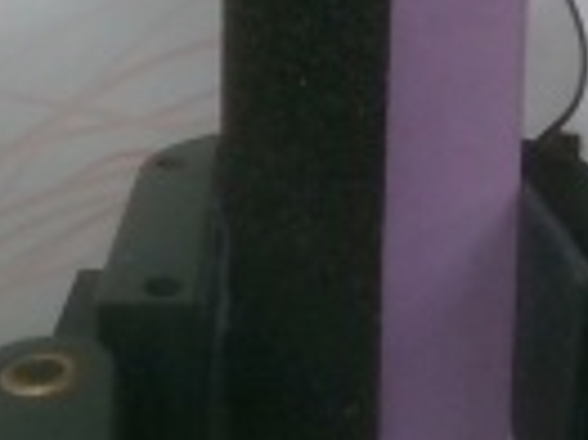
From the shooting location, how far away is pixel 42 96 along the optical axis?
20.2cm

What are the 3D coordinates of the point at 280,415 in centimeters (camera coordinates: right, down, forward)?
(-0.1, 1.6, 8.1)

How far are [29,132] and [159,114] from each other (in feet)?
0.10

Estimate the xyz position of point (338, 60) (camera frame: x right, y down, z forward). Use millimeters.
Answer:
(3, -12, 75)

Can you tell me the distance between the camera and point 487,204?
0.08m

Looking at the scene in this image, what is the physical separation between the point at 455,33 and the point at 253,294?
1.03 inches

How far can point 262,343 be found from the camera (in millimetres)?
80

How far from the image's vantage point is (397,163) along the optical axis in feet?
0.25

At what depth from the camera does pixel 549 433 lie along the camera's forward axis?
0.256ft

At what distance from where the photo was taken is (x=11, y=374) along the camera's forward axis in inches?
2.70

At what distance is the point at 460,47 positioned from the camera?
0.08 m

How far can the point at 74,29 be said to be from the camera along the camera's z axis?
20.9 centimetres

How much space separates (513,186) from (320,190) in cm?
1.6

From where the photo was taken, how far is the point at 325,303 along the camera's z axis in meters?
0.08

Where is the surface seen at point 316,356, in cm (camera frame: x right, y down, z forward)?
(0.2, 1.1, 8.0)
